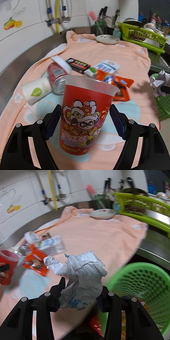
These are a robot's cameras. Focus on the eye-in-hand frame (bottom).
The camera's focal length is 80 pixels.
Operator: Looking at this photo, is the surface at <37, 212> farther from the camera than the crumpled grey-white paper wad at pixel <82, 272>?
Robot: Yes.
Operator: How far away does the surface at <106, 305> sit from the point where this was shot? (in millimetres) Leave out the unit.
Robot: 66
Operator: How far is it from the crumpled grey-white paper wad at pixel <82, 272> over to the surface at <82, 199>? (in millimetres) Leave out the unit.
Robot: 689
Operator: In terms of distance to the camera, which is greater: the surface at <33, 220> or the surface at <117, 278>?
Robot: surface at <33, 220>
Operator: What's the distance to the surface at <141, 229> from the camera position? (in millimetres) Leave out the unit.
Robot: 286
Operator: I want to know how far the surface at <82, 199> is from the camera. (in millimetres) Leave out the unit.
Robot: 567
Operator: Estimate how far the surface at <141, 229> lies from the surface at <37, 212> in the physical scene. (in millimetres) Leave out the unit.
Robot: 635
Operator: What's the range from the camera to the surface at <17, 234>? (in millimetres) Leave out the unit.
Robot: 367
